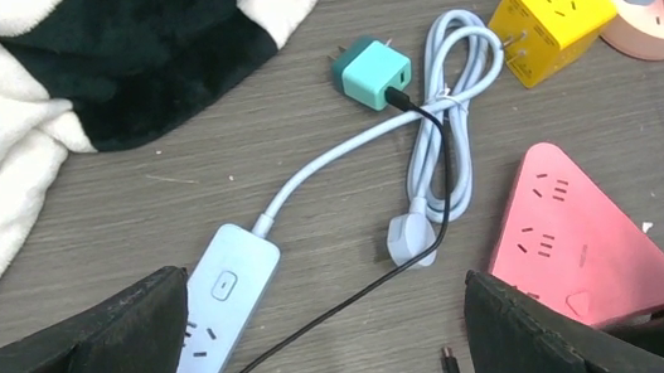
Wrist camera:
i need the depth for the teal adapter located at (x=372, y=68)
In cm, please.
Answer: roughly 38.7 cm
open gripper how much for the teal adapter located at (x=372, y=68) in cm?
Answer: roughly 5.1 cm
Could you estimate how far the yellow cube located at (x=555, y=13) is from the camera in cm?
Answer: roughly 38.1 cm
